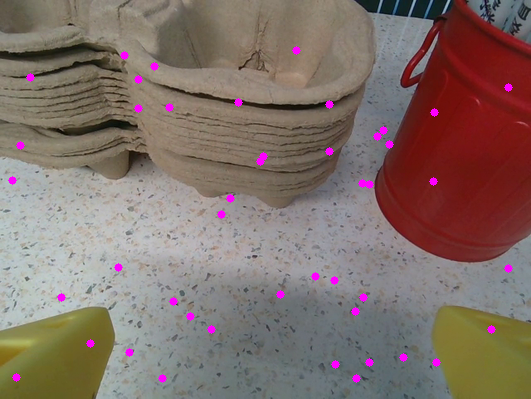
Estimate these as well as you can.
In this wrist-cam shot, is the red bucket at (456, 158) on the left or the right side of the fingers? Right, judging by the image.
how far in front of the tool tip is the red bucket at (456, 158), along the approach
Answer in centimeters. Approximately 7.0 centimeters.
